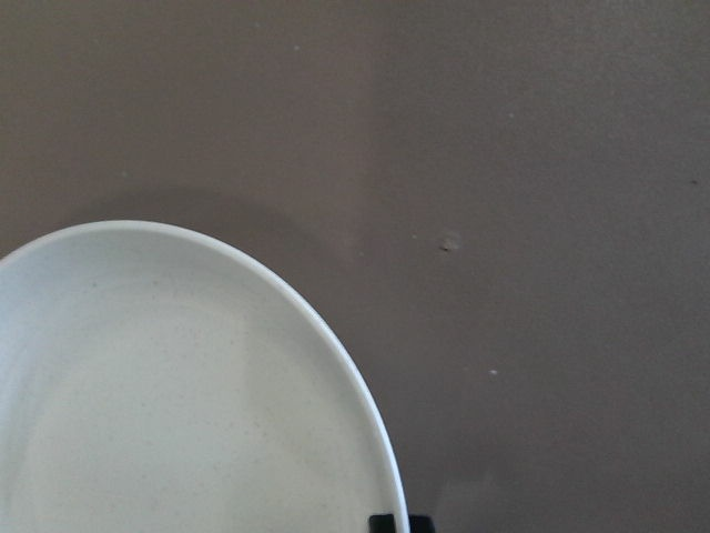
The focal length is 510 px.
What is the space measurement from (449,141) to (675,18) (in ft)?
0.247

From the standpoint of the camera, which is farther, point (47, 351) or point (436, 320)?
point (47, 351)

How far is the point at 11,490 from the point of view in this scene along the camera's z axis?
0.201 m

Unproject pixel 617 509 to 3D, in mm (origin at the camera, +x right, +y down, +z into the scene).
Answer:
(81, 76, 158)

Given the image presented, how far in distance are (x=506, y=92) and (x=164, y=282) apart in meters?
0.134

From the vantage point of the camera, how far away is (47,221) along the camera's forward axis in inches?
8.23

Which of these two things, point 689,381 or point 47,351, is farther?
point 47,351

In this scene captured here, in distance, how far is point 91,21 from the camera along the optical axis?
0.667 feet

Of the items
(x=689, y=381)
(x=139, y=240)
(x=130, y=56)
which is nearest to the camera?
(x=689, y=381)

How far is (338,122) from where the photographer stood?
179 millimetres

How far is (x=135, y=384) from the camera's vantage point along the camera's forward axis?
0.192 m

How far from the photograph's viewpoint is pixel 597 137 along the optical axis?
0.160 metres

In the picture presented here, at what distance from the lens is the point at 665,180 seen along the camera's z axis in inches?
6.11

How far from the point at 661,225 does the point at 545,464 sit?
0.271 feet

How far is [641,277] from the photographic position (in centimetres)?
15.7

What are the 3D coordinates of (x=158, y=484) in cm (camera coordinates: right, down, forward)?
(-7.3, 8.1, 18.9)

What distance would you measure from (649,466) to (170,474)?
0.531ft

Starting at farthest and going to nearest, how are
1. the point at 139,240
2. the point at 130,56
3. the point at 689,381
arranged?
the point at 130,56 → the point at 139,240 → the point at 689,381

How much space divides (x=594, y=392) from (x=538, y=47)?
11.0 centimetres

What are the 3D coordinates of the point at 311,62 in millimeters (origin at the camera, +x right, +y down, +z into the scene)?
(-16, -71, 182)

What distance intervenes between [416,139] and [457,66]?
1.07 inches

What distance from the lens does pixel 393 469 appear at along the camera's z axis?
0.169 meters

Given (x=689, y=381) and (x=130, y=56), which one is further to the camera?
(x=130, y=56)
